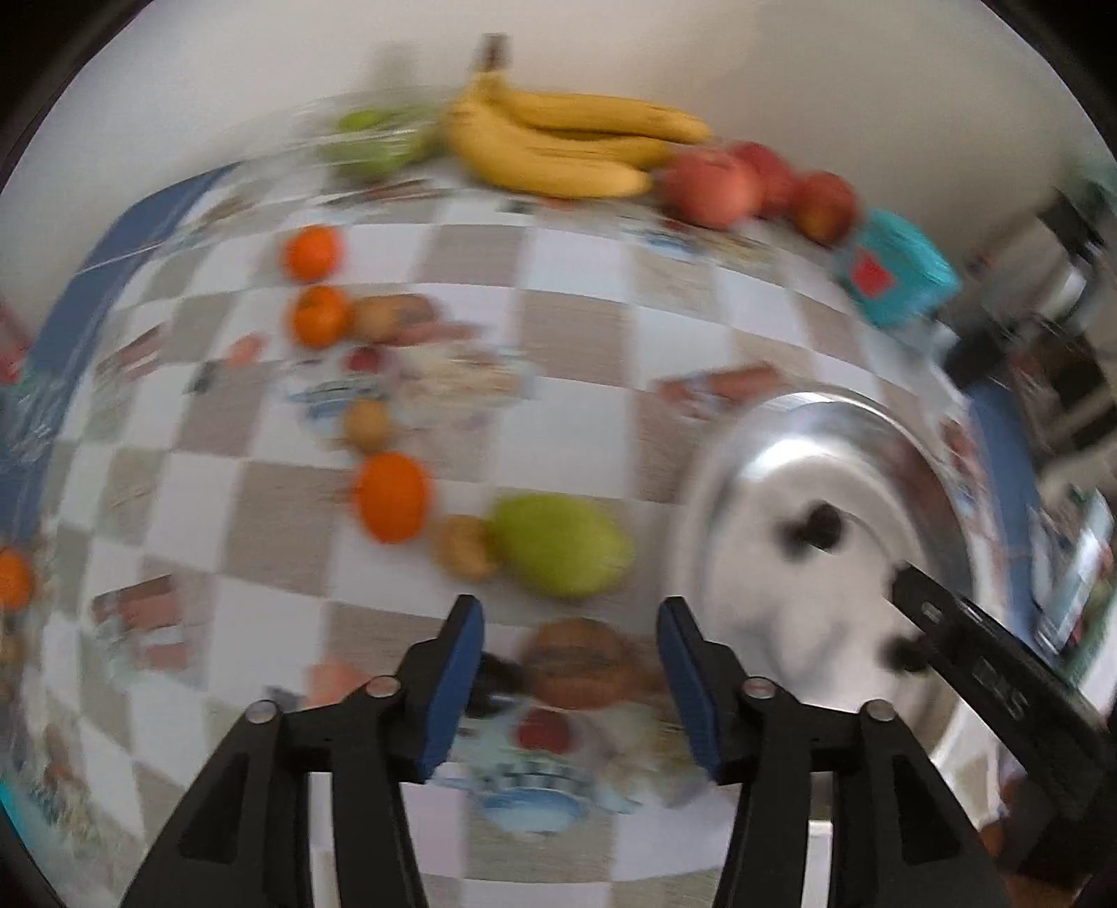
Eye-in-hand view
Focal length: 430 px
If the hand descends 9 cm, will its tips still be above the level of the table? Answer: no
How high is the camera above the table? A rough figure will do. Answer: around 18 cm
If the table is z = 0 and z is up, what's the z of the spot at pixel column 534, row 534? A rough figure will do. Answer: around 3 cm
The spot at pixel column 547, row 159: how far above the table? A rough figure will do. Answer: around 3 cm
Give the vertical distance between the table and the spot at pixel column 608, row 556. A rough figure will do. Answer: around 3 cm
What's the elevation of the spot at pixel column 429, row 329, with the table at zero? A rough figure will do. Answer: around 0 cm
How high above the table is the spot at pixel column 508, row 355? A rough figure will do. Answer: around 0 cm
